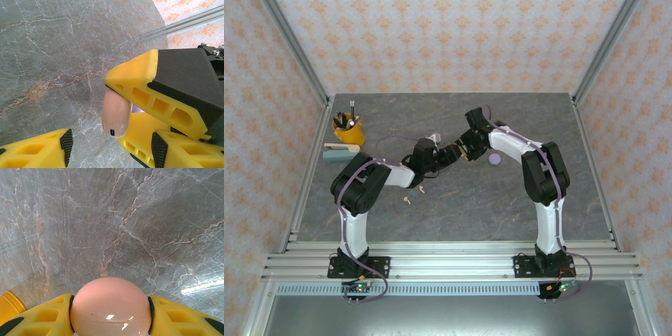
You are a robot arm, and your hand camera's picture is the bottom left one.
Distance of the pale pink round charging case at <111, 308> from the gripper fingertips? 1.9cm
